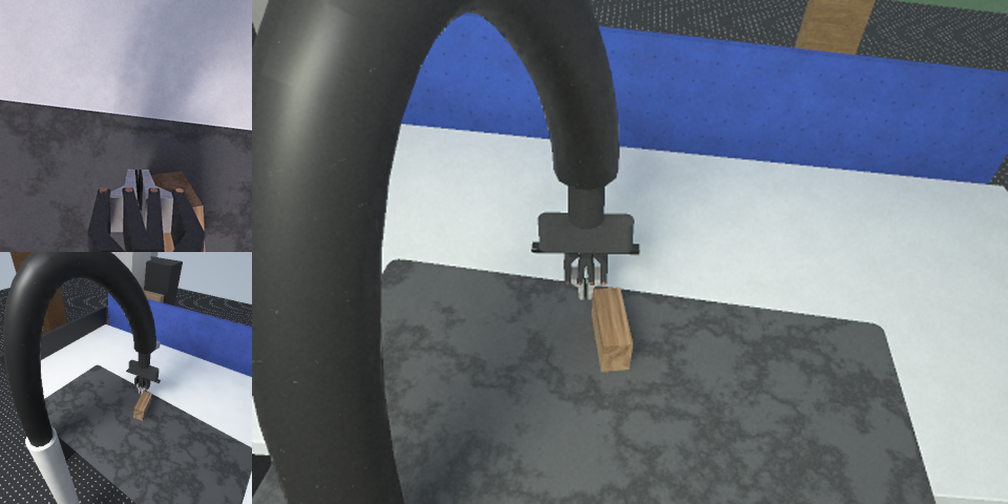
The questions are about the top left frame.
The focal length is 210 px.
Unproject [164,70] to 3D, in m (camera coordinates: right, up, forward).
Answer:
(0.031, 0.044, 0.170)

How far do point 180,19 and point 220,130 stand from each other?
0.097 m

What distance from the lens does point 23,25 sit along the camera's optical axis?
0.156m

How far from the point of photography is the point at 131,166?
0.631 ft

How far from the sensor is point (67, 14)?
0.155 meters

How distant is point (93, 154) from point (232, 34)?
0.147 metres

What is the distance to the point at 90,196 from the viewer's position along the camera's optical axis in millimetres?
199

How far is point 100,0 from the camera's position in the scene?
154 mm

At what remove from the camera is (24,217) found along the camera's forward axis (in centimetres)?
20.2

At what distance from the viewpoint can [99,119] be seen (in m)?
0.179

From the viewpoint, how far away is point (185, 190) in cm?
16.7

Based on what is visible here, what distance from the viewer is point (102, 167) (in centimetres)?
19.1

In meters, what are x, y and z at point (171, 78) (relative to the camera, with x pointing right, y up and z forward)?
(0.037, 0.038, 0.172)

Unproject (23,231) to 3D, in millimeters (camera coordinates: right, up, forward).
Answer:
(-100, -102, 206)
